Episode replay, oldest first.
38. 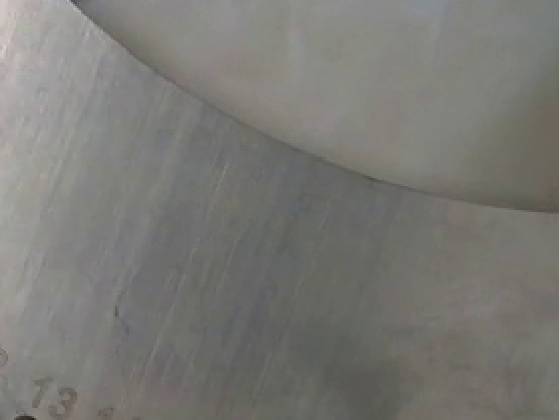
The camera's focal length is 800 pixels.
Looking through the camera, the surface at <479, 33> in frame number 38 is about 11 cm away.
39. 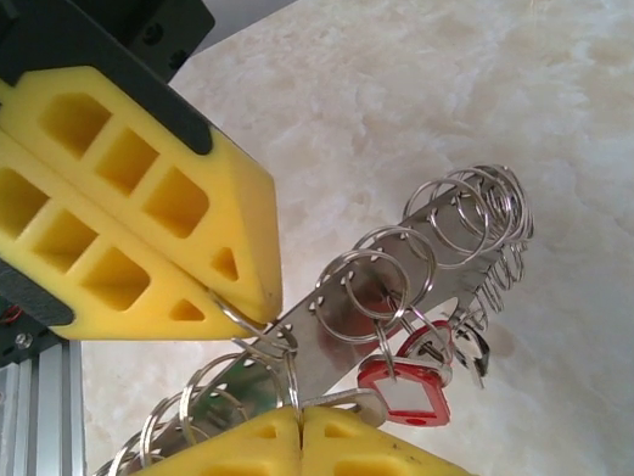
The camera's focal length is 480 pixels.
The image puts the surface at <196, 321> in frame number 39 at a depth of 9 cm.
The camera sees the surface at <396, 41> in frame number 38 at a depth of 11 cm.
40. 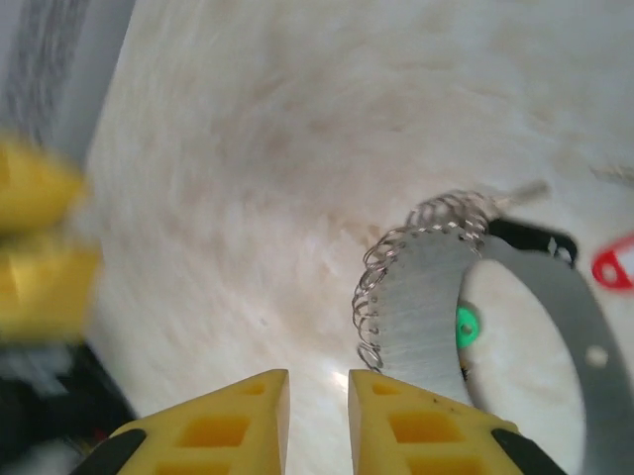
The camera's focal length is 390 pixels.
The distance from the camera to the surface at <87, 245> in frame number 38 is 10 cm.
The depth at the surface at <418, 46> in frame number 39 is 49 cm.
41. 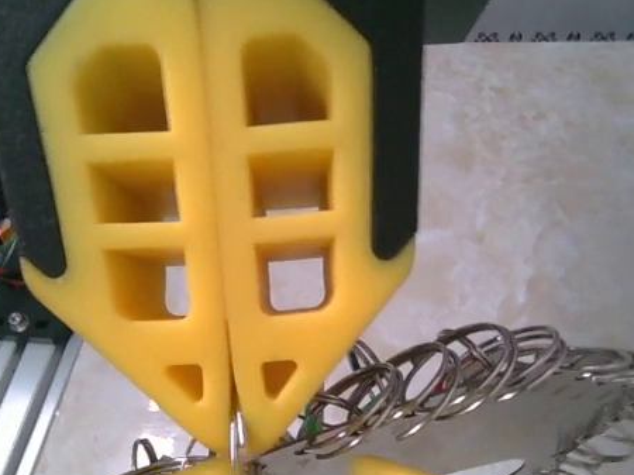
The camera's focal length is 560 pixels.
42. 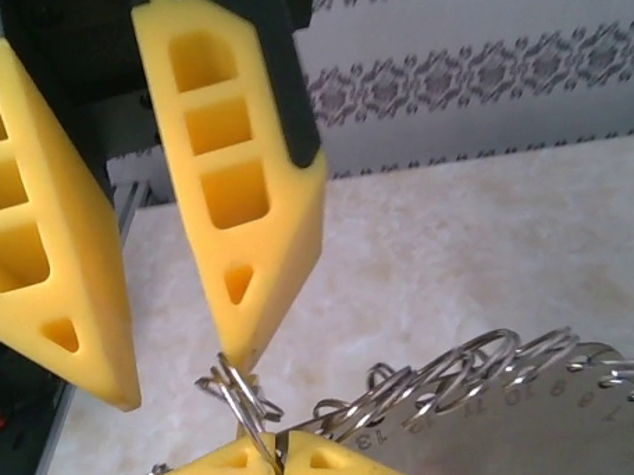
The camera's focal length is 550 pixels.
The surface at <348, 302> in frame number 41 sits 7 cm from the camera.
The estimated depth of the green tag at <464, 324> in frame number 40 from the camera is 22 cm.
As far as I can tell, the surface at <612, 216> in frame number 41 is 42 cm from the camera.
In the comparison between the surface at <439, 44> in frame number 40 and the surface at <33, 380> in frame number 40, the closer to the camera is the surface at <439, 44> in frame number 40.
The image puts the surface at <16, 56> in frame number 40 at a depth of 52 cm.
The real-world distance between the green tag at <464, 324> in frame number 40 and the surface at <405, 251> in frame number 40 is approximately 6 cm.
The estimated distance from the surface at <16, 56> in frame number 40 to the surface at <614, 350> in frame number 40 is 71 cm.
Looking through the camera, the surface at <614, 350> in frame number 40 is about 18 cm away.
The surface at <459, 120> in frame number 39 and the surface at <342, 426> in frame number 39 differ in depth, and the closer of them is the surface at <342, 426> in frame number 39.
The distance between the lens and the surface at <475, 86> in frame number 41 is 52 cm.
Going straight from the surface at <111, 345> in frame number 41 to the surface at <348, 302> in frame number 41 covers 3 cm.
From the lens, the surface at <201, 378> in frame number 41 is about 8 cm away.
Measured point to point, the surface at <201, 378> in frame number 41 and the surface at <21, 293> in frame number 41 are 37 cm apart.
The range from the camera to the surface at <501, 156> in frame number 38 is 11 cm.
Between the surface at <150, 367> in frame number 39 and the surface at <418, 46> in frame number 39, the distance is 39 cm.
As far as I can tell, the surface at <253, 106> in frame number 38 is 11 cm from the camera.
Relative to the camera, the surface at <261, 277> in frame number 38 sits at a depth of 10 cm.
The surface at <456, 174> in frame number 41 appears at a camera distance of 45 cm.
